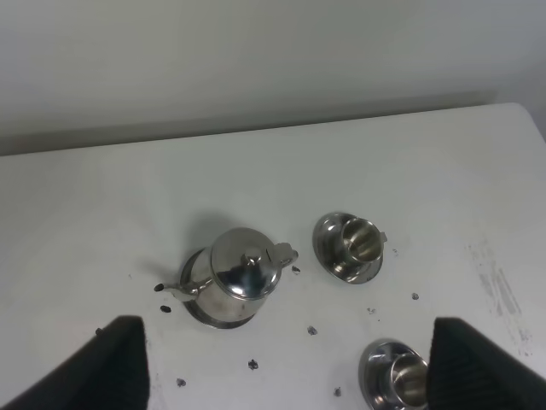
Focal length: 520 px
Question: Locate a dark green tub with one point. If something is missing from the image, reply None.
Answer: None

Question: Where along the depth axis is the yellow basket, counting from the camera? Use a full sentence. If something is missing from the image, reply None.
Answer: None

